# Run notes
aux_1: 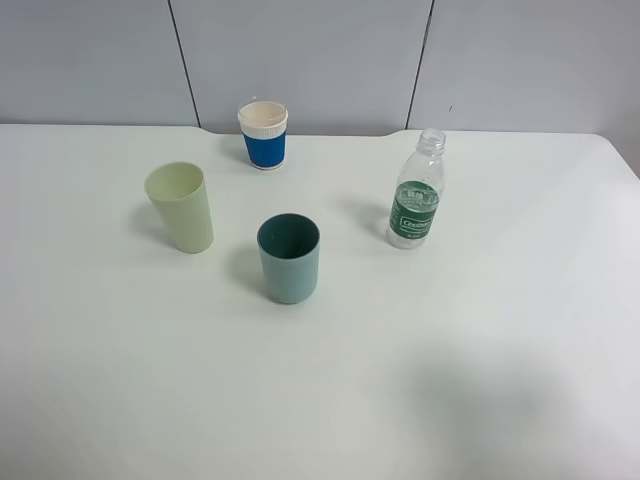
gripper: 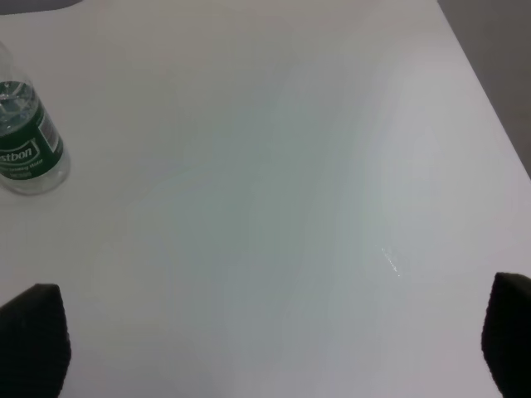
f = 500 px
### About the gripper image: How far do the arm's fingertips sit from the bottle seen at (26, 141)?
29.5 centimeters.

